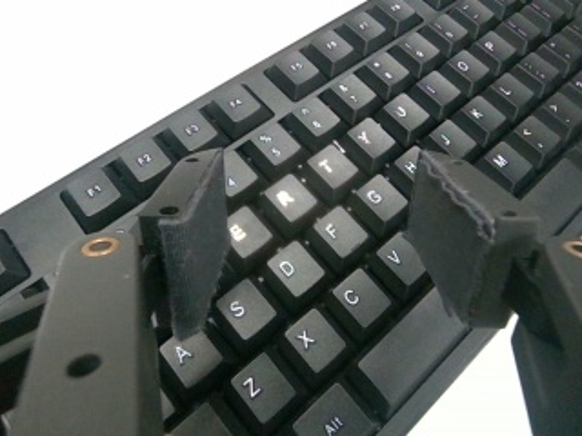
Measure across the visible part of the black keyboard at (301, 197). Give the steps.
True size ≈ 12.7 cm
Opposite edges: (232, 80), (424, 407)
Size in the image = √((424 − 232)² + (407 − 80)²) = 379 px
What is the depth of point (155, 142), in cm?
13.3
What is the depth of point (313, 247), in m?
0.125
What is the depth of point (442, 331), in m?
0.116
